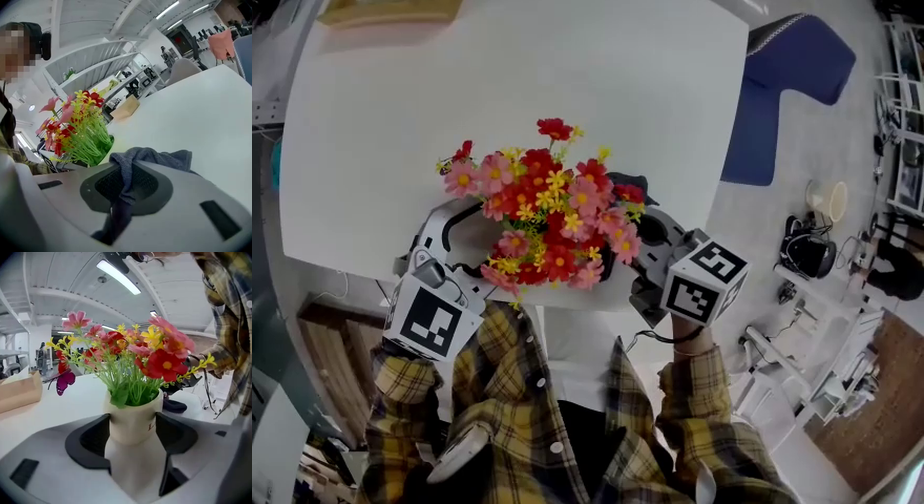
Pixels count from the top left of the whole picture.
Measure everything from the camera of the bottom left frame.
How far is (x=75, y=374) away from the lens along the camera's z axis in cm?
88.7

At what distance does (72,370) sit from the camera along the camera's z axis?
2.880 ft

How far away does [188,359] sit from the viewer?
0.578 feet

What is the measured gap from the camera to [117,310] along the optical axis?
2.600 m

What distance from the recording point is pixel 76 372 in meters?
0.899

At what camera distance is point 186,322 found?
234.3 cm

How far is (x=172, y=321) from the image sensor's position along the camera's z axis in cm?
268.4
